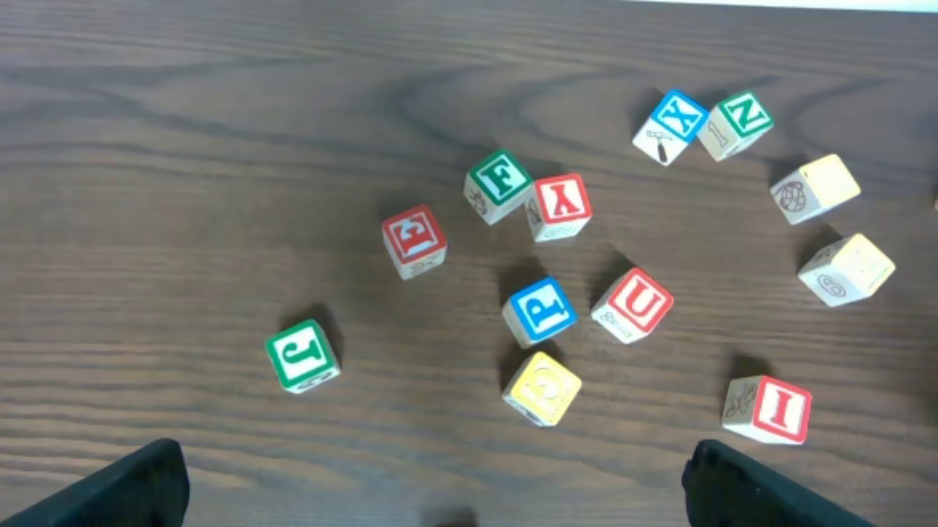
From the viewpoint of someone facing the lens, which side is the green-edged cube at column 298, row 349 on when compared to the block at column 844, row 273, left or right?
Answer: right
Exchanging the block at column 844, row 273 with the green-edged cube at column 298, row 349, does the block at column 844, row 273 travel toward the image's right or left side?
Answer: left
